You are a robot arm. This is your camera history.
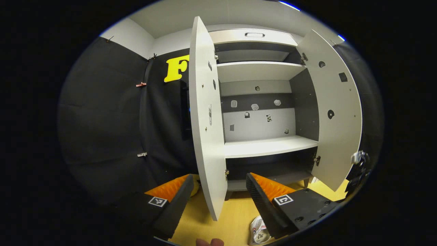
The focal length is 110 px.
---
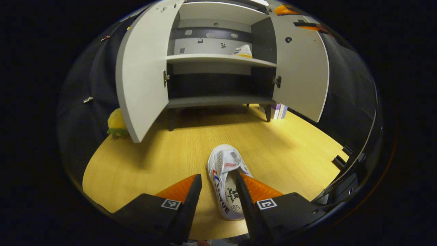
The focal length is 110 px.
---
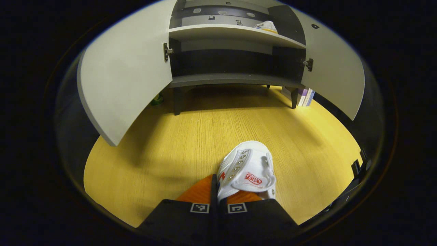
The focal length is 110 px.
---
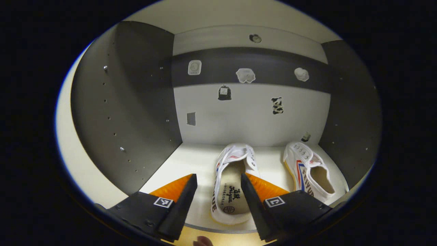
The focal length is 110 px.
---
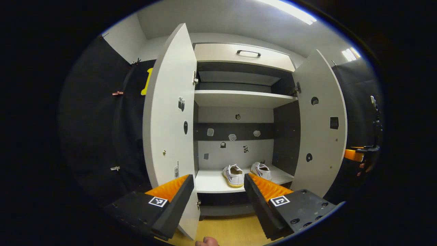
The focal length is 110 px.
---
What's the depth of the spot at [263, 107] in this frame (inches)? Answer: I'd say 25.6 inches.
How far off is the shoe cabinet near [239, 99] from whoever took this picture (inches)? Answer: Looks like 19.4 inches.
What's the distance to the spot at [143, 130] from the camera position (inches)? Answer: Roughly 4.6 inches.
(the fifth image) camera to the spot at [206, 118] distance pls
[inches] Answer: Around 24.9 inches.
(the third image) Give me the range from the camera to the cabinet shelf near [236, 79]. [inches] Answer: It's about 11.1 inches away.
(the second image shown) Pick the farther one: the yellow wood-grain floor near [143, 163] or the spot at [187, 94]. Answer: That's the spot at [187, 94].
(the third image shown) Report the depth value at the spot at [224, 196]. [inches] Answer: Maybe 3.5 inches.
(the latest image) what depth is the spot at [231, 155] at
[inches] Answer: I'd estimate 25.1 inches.
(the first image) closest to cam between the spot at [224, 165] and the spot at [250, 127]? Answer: The spot at [224, 165] sits closer.
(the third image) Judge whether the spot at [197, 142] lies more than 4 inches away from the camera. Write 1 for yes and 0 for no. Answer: 1
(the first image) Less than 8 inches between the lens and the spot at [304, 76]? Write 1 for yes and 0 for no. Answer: 0
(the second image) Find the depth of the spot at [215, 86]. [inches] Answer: About 24.7 inches from the camera.
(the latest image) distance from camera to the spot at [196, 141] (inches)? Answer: Its depth is about 21.9 inches.
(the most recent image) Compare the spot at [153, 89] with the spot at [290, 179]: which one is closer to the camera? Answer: It's the spot at [153, 89].
